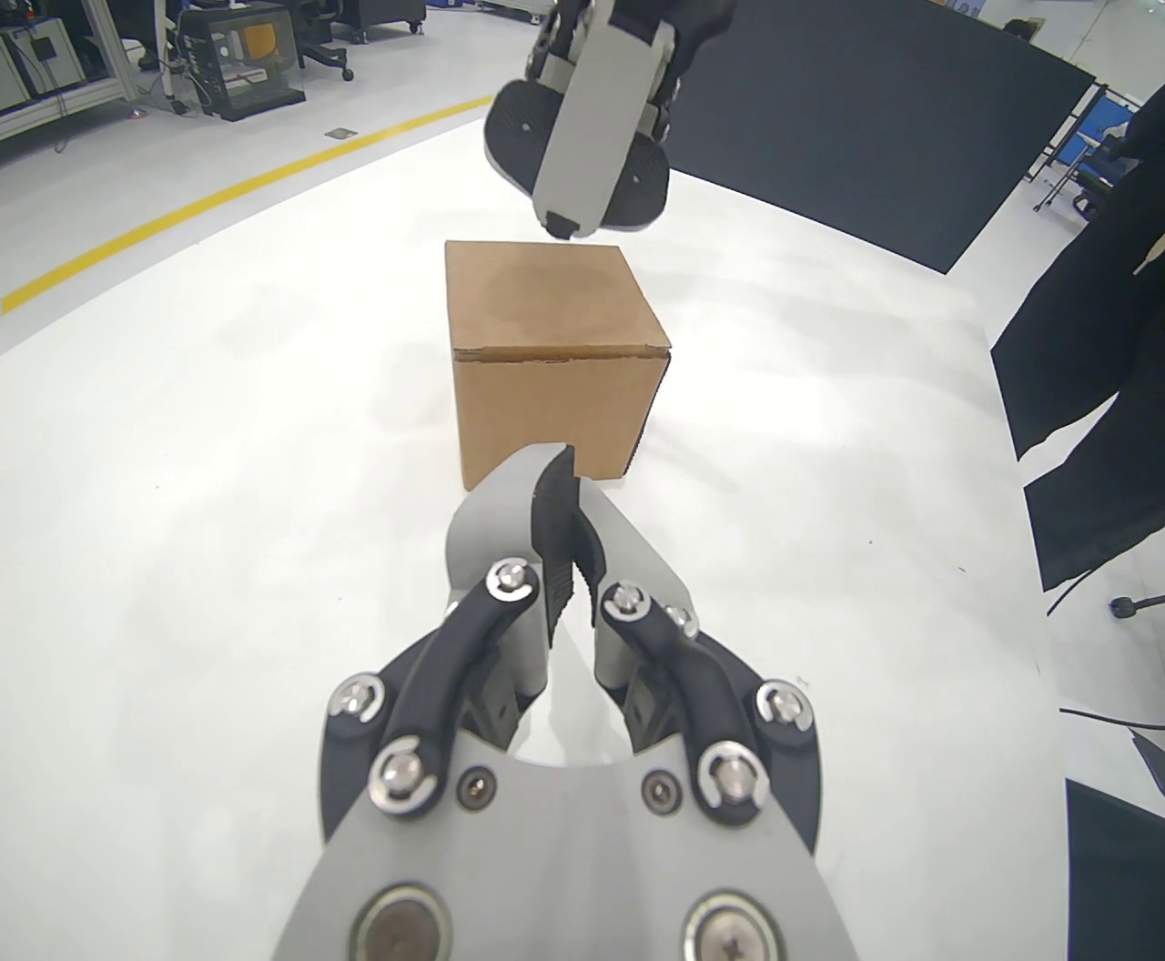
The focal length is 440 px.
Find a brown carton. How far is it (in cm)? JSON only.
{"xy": [560, 345], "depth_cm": 15.8}
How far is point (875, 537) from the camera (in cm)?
23.1
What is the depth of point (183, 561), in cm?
17.8
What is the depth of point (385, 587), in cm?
18.2
